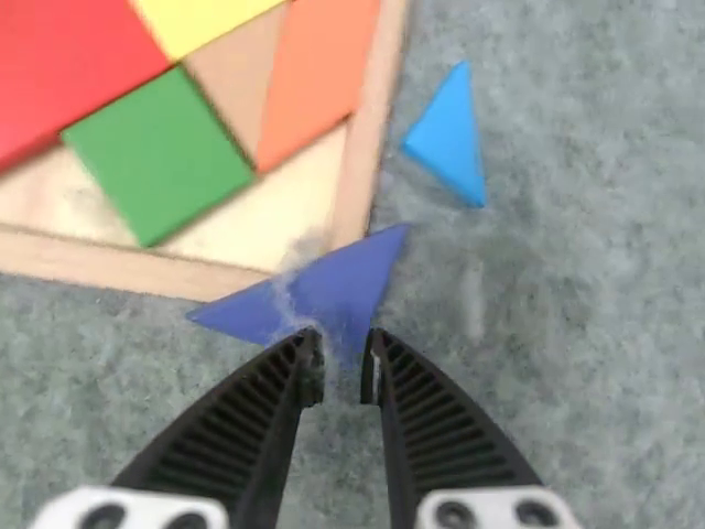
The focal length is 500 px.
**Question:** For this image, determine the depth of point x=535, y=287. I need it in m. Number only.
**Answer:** 0.177

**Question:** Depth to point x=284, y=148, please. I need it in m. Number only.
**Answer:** 0.144

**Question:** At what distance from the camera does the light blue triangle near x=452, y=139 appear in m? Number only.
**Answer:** 0.158

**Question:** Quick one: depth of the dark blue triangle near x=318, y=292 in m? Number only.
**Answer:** 0.143

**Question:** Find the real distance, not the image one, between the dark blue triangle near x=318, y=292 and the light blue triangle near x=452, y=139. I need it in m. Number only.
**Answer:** 0.065

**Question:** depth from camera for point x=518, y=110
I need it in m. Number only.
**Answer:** 0.175

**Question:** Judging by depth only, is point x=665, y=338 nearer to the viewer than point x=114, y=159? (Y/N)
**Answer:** N

